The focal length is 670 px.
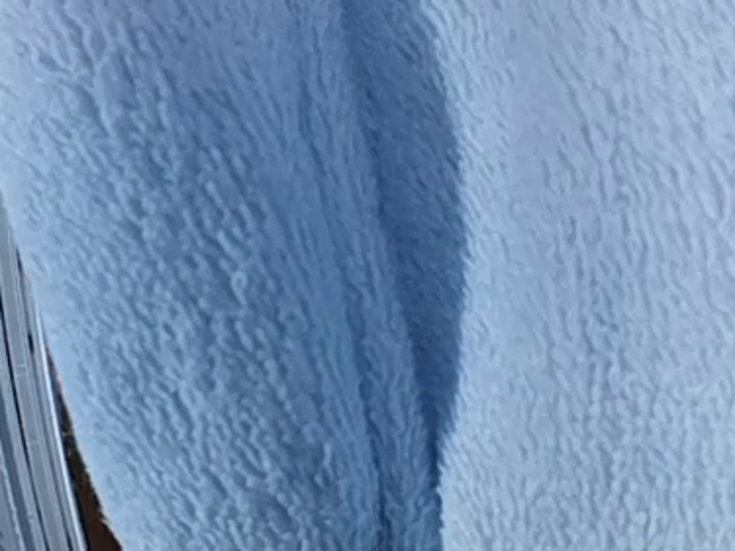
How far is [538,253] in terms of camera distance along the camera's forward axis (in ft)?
0.221

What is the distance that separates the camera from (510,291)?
7.0 centimetres

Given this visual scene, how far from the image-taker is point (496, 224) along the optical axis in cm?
7.0

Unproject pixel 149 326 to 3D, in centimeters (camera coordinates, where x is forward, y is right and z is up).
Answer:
(6.1, -2.1, -0.5)

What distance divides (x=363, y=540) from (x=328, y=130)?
45mm

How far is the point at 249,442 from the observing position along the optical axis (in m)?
0.063

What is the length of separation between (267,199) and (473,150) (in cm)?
2.3

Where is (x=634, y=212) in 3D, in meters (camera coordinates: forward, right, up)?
(0.061, 0.026, 0.006)

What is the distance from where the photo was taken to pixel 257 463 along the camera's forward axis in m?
0.064

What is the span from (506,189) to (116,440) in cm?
4.8

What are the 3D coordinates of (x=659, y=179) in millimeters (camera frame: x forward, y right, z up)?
(60, 28, 9)

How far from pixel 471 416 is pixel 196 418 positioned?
3.0 centimetres

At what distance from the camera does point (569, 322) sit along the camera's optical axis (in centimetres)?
6.6

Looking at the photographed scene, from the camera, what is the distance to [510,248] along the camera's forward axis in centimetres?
6.9

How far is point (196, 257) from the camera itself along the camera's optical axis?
0.198 ft

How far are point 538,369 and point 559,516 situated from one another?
16mm

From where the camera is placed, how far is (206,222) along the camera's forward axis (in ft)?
0.198
